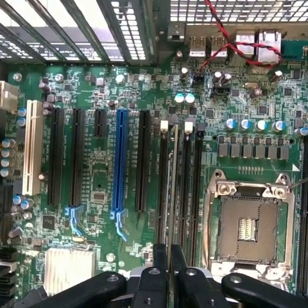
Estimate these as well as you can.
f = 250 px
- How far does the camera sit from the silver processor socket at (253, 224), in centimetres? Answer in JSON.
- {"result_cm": 22.4}
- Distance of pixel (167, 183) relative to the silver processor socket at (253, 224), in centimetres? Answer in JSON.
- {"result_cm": 8.4}
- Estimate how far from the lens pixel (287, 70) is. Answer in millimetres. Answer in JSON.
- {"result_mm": 225}
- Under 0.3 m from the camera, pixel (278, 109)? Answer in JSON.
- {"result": true}
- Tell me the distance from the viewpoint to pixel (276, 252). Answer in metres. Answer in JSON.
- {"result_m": 0.222}
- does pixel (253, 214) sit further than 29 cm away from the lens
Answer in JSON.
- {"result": false}
